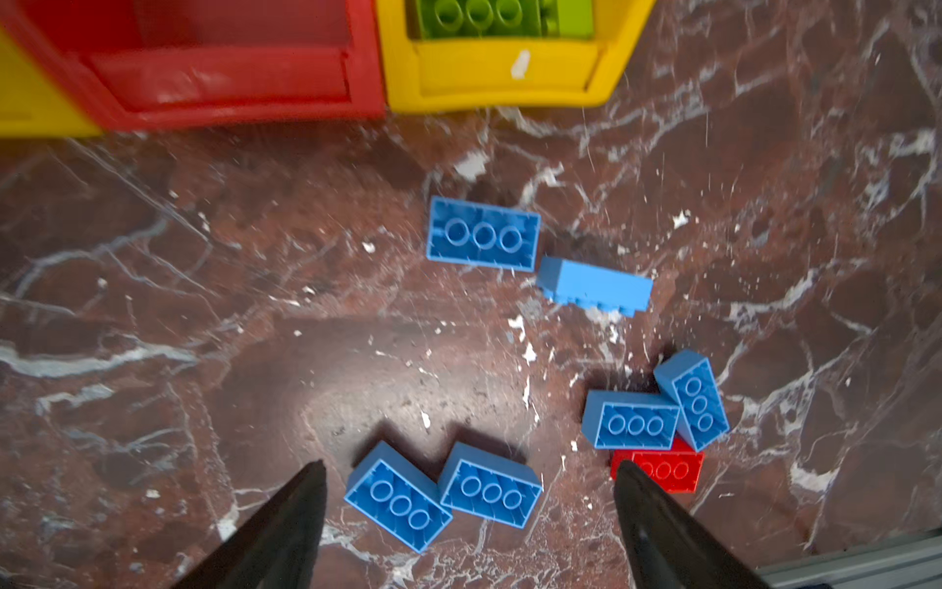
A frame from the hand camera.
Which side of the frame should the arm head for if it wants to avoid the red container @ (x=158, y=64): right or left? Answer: Right.
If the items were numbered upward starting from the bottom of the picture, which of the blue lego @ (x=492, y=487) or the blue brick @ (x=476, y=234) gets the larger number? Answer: The blue brick.
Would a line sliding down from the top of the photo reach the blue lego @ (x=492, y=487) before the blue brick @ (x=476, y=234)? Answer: No.
